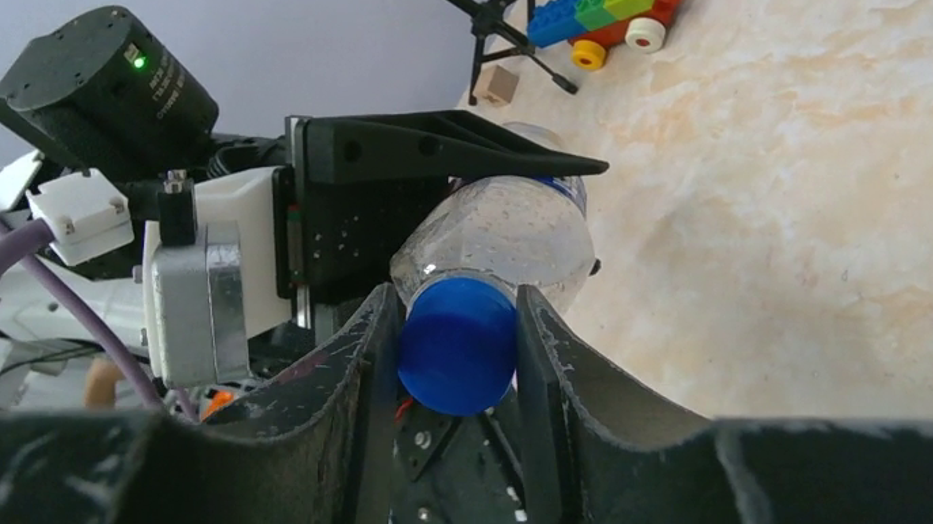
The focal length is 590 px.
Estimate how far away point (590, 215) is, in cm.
42.6
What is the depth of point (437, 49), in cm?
73.7
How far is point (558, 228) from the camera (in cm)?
20.9
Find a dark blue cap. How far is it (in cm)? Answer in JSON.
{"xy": [458, 344], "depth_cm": 13.7}
